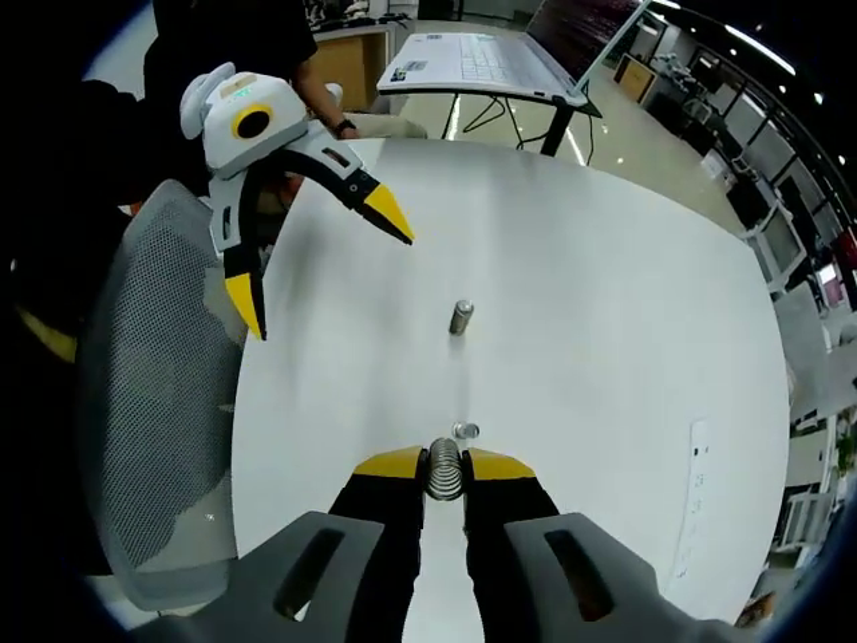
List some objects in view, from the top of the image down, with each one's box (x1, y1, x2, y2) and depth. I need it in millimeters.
- small metal cylinder: [449, 300, 474, 336], 230 mm
- small metal cylinder: [453, 422, 479, 439], 226 mm

